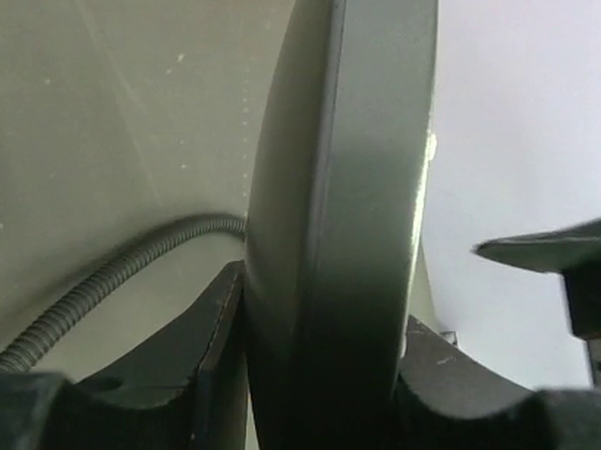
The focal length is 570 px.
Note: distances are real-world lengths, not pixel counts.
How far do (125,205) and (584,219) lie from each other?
2.134 ft

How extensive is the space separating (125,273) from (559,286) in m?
0.67

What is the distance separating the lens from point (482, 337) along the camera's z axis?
858 millimetres

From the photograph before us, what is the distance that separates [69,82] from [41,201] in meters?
0.07

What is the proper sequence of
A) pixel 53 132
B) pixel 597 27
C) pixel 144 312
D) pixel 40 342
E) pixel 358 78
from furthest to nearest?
pixel 597 27 → pixel 144 312 → pixel 53 132 → pixel 40 342 → pixel 358 78

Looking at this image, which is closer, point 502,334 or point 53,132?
point 53,132

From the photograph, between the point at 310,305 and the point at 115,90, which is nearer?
the point at 310,305

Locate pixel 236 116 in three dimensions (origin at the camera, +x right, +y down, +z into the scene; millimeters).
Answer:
(-49, -84, 441)

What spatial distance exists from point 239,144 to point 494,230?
0.50 meters

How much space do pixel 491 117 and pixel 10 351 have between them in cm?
70.6

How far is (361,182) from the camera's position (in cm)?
7.7

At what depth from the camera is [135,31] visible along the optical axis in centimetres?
35.1

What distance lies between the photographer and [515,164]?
0.79 meters

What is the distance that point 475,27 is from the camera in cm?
78.7

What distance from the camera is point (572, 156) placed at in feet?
2.49

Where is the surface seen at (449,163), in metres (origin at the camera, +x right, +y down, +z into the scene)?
(0.217, -0.090, 0.832)

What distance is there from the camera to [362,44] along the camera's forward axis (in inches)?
3.13

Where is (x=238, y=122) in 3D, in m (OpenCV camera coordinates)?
(-0.048, -0.080, 0.442)

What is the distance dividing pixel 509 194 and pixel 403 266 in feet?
2.55

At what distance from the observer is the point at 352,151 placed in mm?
77

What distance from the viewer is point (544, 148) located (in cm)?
77.3

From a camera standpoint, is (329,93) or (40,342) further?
(40,342)

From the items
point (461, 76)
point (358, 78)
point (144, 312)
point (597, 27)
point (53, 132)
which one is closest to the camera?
point (358, 78)
